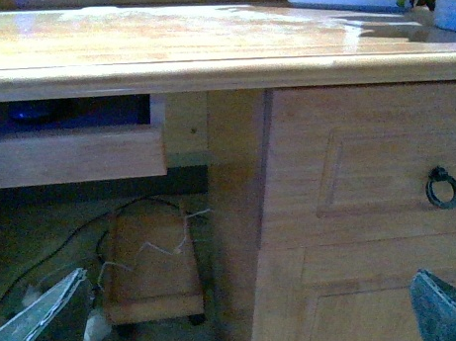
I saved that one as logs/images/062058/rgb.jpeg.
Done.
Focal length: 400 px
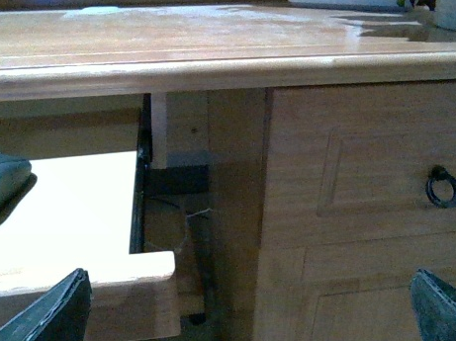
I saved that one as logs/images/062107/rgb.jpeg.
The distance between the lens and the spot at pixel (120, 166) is 326 mm.
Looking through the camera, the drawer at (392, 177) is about 434 mm away.
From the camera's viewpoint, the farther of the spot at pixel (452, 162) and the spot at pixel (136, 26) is the spot at pixel (136, 26).
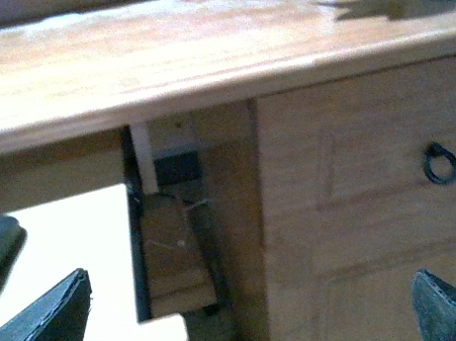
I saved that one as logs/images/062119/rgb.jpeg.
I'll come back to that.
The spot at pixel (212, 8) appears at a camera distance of 560 mm.
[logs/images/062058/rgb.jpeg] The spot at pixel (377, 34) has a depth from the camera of 451 mm.
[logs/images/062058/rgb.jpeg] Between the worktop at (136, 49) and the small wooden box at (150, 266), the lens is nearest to the worktop.
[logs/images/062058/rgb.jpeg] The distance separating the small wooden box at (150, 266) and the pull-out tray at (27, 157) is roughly 744 mm.
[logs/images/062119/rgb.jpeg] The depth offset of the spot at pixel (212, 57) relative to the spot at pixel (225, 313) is -592 mm.
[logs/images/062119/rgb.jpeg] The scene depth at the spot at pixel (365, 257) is 504 mm.
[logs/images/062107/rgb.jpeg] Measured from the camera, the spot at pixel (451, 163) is 438 mm away.
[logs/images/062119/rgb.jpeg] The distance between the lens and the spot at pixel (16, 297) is 239 mm.
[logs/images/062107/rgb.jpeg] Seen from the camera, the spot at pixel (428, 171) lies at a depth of 438 mm.
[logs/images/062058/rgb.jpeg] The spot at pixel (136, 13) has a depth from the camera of 647 mm.
